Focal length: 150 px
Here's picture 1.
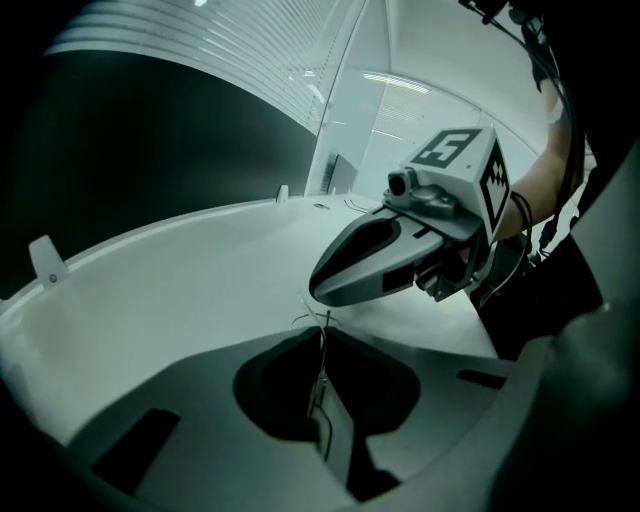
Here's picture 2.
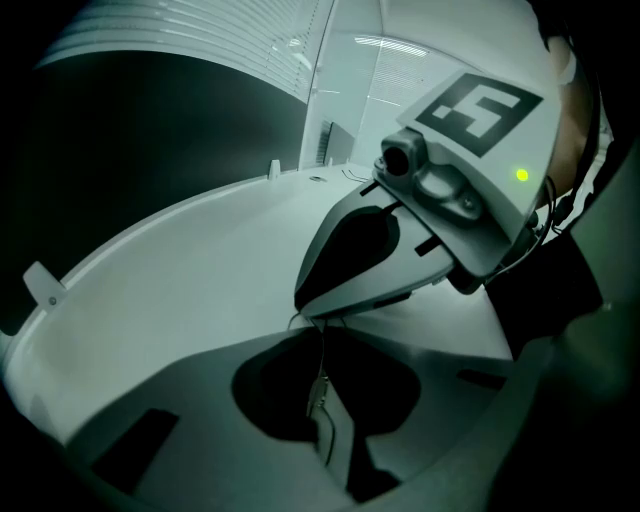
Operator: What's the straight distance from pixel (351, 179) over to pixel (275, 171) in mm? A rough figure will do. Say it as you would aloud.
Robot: Three hundred sixty-nine millimetres
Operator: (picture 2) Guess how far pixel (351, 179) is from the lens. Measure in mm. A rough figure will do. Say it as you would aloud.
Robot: Six hundred fifteen millimetres
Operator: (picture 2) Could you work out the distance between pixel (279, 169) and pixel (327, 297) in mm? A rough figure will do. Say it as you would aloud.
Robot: Four hundred sixteen millimetres
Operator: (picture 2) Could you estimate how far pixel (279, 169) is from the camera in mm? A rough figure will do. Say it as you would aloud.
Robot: Three hundred ninety-two millimetres
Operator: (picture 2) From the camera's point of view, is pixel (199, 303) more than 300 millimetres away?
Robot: No
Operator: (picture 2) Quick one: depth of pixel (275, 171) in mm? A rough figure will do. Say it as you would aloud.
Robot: Three hundred seventy-eight millimetres
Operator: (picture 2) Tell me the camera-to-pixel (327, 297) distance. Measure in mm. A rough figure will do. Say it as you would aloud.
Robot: One hundred nine millimetres
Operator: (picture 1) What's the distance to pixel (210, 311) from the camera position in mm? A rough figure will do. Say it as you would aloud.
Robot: One hundred nine millimetres
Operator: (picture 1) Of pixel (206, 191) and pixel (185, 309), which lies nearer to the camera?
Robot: Pixel (185, 309)
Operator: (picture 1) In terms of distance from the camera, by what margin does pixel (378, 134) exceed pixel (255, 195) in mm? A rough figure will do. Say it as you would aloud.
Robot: Nine hundred seventeen millimetres
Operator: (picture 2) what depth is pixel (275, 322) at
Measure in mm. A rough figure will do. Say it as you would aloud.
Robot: One hundred eleven millimetres
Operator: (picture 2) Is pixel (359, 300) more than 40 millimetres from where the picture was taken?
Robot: Yes
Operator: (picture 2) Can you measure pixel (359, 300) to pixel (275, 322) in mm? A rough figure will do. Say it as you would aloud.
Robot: Sixty-seven millimetres
